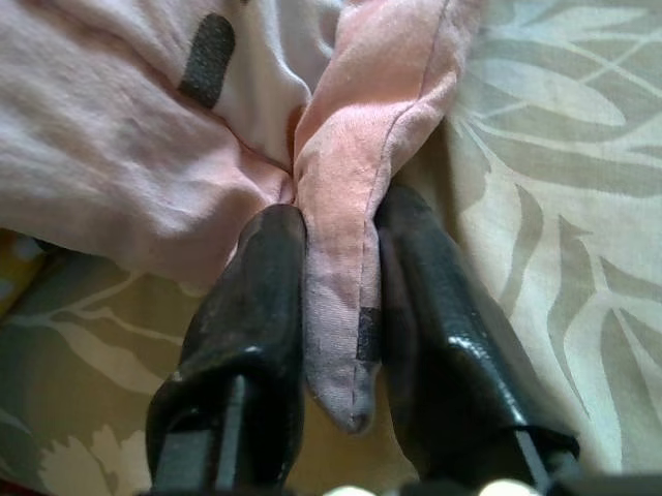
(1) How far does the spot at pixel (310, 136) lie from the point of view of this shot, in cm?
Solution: It's 10.0cm away.
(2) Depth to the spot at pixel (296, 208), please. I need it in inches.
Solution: Somewhere near 3.6in.
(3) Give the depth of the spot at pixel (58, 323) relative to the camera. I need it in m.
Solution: Somewhere near 0.135m.
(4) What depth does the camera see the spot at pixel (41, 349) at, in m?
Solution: 0.137m, roughly.
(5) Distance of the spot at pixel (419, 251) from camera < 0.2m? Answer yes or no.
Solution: Yes.
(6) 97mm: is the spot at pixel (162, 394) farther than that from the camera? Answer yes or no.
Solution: No.
